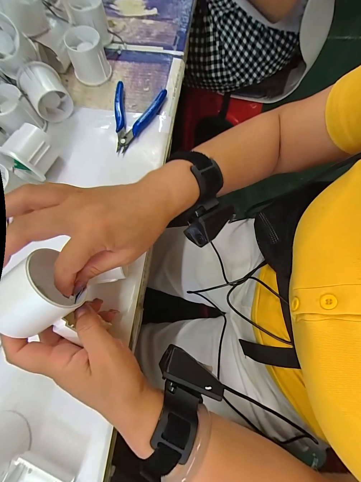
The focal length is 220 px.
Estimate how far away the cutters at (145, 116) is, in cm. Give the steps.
Opposite edges: (121, 81), (121, 153)
True size ~ 10.7 cm
Size in the image = 153 - 81 = 72 px
Distance from the camera = focal length * true size / size in the image = 220 * 10.7 / 72 = 32.7 cm
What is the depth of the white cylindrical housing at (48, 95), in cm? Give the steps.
Opposite edges: (26, 63), (66, 119)
True size ~ 9.9 cm
Size in the image = sqrt((66 - 26)**2 + (119 - 63)**2) = 69 px
Distance from the camera = focal length * true size / size in the image = 220 * 9.9 / 69 = 31.6 cm
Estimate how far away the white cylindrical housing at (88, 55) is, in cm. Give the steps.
Opposite edges: (77, 25), (98, 85)
True size ~ 9.9 cm
Size in the image = sqrt((98 - 77)**2 + (85 - 25)**2) = 64 px
Distance from the camera = focal length * true size / size in the image = 220 * 9.9 / 64 = 34.0 cm
